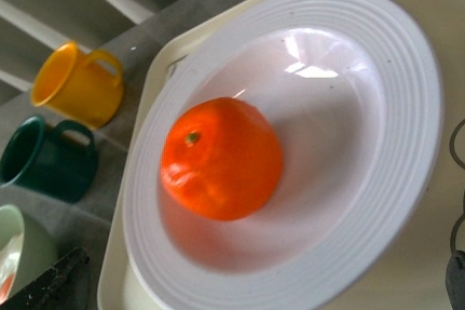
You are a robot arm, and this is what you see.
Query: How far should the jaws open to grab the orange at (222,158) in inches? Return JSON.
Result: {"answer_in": 2.8}
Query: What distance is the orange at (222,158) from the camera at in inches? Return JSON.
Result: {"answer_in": 9.2}
